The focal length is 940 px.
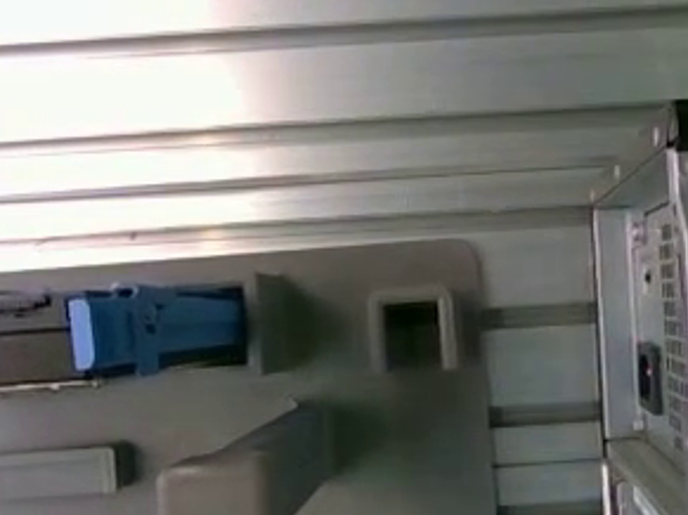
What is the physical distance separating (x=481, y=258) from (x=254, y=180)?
9.7cm

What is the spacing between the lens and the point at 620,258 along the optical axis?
1.167 ft

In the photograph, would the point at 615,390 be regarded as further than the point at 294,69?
No

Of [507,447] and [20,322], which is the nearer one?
[20,322]

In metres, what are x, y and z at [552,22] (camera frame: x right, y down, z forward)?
(0.085, -0.096, 0.375)

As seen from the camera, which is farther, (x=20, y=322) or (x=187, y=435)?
(x=187, y=435)

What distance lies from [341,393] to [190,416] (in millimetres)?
60

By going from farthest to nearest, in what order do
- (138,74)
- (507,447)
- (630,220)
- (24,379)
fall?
(138,74)
(507,447)
(630,220)
(24,379)

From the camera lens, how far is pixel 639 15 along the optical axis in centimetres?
37.0

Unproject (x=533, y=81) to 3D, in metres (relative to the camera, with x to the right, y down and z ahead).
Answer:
(0.077, -0.072, 0.376)

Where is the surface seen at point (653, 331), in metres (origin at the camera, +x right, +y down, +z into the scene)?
(0.110, 0.026, 0.320)

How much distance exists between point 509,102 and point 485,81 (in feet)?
0.043

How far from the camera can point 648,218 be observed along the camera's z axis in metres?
0.318

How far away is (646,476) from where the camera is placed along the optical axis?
284 millimetres

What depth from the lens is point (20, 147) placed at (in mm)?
407

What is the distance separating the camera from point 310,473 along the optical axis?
0.333 meters

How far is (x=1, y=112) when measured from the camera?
0.408m

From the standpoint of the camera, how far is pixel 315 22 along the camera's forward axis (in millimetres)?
390

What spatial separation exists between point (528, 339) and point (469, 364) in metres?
0.026

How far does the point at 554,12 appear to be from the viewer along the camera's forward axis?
37.5 cm

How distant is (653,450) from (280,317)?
0.493 feet

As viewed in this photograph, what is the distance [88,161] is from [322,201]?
0.097 metres

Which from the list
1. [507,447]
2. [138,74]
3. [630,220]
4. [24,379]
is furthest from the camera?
[138,74]
